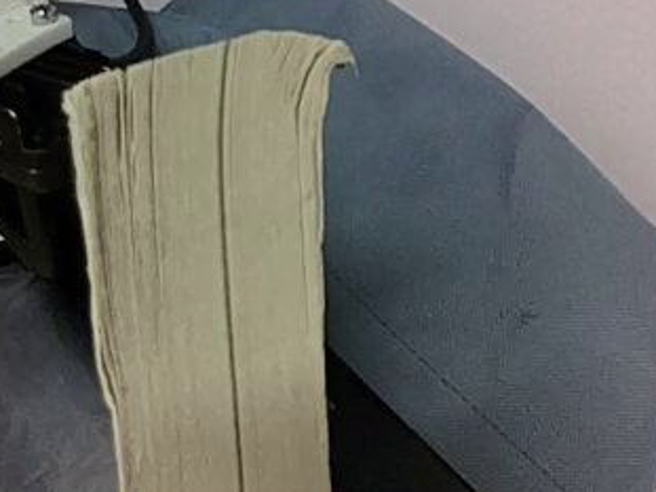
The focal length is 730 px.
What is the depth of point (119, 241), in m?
0.078
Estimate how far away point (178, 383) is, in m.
0.078
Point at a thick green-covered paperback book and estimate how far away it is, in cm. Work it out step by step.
Pixel: (216, 309)
Edges: (95, 360), (323, 360)
Size in pixels = 323 − 95 = 228 px
True size ≈ 2.6 cm
Distance from the camera = focal length × true size ÷ size in pixels = 730 × 2.6 ÷ 228 = 8.3 cm
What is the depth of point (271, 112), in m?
0.086
